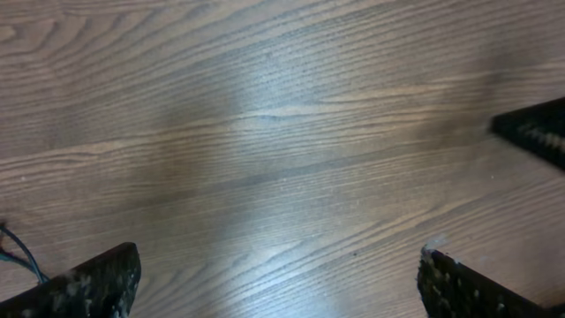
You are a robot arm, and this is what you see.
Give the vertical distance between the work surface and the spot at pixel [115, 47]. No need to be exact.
0 mm.
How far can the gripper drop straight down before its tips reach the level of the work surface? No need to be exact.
240 mm.
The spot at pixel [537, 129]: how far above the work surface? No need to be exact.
137 mm.
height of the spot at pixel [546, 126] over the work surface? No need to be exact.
142 mm.
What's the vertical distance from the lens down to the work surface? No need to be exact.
328 mm.
